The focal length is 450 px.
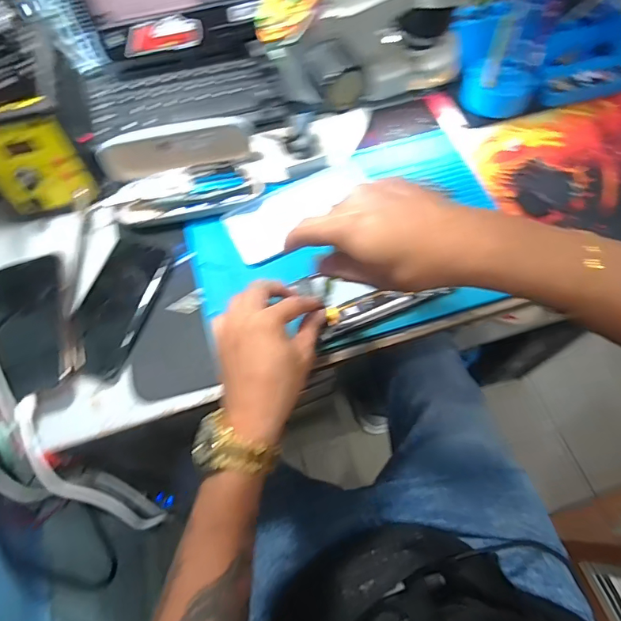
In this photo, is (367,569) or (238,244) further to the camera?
(238,244)

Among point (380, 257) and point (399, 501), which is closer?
point (380, 257)

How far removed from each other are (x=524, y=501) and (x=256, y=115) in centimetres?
50.9

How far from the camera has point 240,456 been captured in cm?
35.6

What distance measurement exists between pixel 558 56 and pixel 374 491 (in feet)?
1.93

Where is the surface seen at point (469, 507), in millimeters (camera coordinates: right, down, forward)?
(173, 212, 509)

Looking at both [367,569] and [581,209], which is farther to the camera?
[581,209]

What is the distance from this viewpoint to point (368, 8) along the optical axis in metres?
0.37

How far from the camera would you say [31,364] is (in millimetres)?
478

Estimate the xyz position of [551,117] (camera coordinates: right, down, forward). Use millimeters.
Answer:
(304, -245, 557)

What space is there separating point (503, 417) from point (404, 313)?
885 millimetres

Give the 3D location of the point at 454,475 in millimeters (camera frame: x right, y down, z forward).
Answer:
(165, 186, 534)

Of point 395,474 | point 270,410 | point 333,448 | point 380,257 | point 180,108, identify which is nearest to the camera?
point 380,257

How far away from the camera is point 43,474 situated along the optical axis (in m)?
0.39

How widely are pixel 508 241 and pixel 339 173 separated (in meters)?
0.29

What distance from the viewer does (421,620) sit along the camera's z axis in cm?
41.6

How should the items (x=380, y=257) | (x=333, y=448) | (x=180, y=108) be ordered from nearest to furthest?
(x=380, y=257) < (x=180, y=108) < (x=333, y=448)

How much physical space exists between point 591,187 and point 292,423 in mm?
800

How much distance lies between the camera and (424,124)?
1.814 ft

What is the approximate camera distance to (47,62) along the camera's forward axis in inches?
16.33

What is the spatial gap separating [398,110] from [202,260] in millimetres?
315

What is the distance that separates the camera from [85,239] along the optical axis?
1.591 ft

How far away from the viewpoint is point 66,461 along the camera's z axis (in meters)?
0.47
